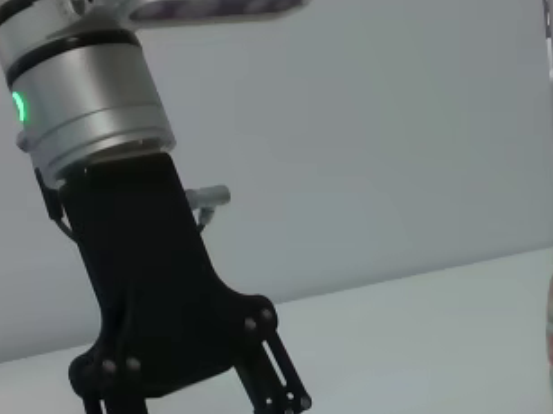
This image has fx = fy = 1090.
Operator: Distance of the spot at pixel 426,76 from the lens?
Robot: 90.6 centimeters
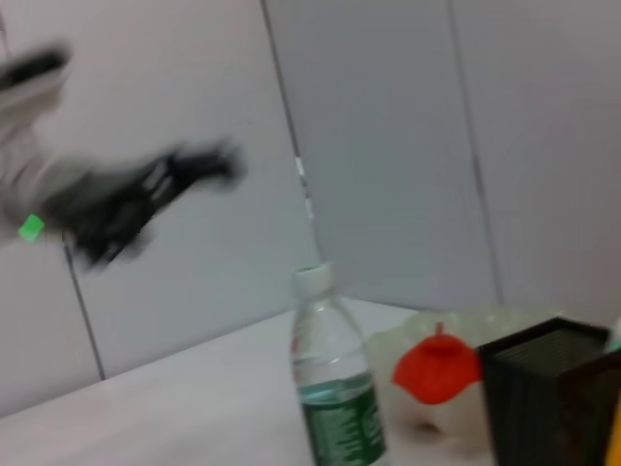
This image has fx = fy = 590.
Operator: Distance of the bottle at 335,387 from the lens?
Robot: 42.3 centimeters
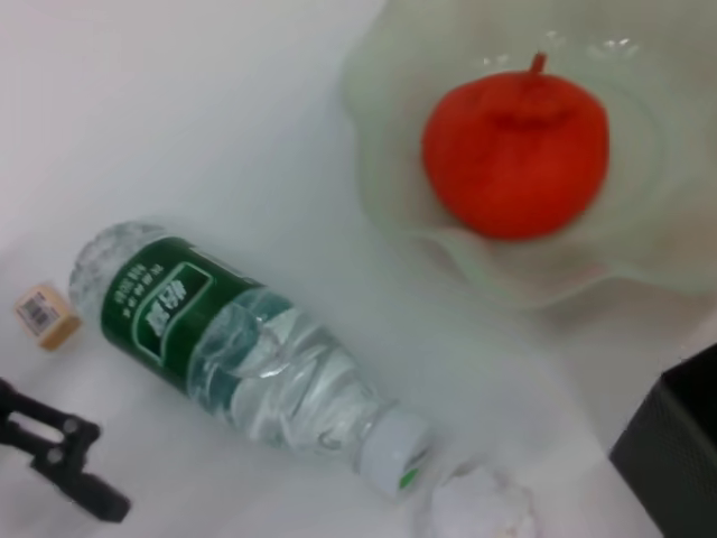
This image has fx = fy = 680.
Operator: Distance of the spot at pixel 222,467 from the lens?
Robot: 31.2 centimeters
